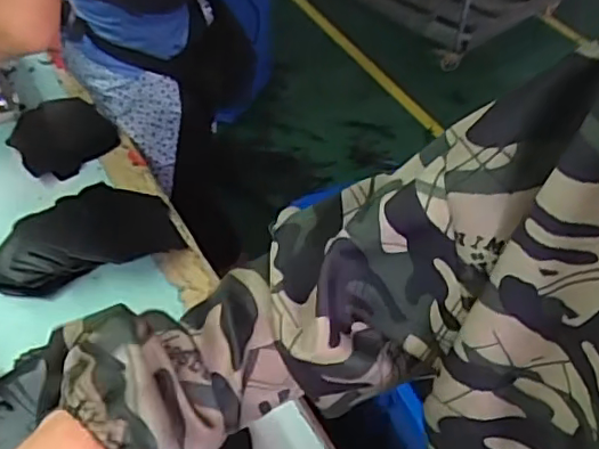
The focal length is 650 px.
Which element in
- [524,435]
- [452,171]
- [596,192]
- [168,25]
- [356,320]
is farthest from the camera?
[168,25]

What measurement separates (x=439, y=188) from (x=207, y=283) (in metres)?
0.504

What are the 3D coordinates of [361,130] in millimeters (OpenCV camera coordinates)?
(218, -333, 2282)

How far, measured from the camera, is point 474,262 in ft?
1.032

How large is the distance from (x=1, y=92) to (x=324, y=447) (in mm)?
686

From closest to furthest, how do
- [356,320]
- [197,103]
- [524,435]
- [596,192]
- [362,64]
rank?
[596,192] → [524,435] → [356,320] → [197,103] → [362,64]

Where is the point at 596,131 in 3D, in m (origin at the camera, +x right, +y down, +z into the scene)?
(0.124, -0.039, 0.265)

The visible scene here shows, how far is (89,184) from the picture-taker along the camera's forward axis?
0.860 m

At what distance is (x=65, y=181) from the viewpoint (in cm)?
88.3

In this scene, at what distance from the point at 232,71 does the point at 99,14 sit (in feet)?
0.798

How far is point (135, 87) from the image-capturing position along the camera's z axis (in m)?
0.940

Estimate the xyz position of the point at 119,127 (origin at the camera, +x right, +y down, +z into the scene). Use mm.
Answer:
(-263, -143, 964)

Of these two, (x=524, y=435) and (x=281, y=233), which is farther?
(x=281, y=233)

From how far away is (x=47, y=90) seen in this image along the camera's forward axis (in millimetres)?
1080

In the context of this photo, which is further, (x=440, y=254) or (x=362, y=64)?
(x=362, y=64)

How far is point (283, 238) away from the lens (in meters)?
0.394

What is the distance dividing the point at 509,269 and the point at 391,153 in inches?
77.51

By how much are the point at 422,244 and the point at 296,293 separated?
8.3cm

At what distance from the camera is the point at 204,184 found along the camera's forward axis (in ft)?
5.537

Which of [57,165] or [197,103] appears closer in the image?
[57,165]

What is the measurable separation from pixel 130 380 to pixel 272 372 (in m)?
0.095

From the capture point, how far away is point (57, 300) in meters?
0.766

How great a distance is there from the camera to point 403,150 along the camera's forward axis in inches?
89.77
